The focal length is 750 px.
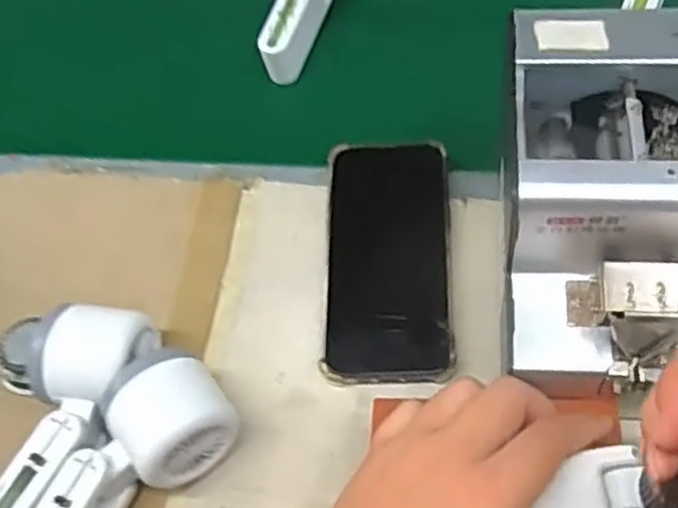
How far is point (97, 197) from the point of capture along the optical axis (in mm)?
550

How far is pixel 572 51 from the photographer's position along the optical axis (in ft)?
1.214

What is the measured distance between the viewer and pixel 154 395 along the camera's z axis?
1.340 ft

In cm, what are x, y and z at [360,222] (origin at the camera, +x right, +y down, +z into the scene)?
(1.5, -2.1, 48.6)

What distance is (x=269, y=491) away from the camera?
43.1 centimetres

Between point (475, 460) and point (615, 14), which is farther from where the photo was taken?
point (615, 14)

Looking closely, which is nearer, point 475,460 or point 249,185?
point 475,460

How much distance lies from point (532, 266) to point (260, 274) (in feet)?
0.603

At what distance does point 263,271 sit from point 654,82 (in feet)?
0.866

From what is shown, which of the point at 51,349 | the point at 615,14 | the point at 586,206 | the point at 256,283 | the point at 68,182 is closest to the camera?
the point at 586,206

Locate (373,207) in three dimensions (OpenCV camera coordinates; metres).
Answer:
(0.023, -0.031, 0.488)

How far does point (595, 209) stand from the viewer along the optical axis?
0.332m

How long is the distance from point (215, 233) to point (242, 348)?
0.086 metres

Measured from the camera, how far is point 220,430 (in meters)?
0.417

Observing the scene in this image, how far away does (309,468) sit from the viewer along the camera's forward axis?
1.423ft

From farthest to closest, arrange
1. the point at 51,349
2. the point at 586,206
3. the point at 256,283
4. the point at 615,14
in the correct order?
the point at 256,283 > the point at 51,349 > the point at 615,14 > the point at 586,206

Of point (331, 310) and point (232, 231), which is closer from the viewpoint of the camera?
point (331, 310)

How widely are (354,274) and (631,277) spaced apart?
181 mm

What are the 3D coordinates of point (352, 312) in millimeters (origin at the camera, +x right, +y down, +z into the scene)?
(9, 36, 466)

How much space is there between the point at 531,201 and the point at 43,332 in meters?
0.277

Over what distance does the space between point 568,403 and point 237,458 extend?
19.1 centimetres

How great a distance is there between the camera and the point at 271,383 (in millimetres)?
461

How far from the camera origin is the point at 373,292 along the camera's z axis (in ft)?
1.537
